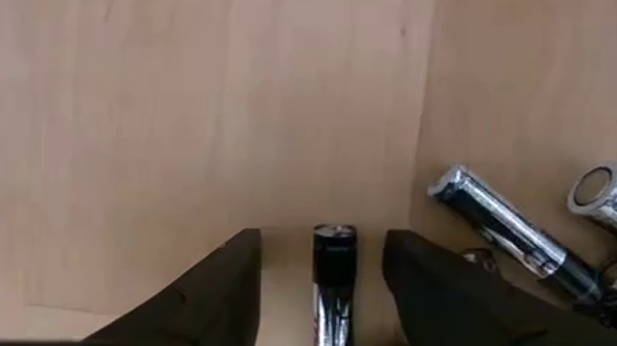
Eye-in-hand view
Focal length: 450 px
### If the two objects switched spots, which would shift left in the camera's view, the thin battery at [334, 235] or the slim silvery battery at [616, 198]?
the slim silvery battery

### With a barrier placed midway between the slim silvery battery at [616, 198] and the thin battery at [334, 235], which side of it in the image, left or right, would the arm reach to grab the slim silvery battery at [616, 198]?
right

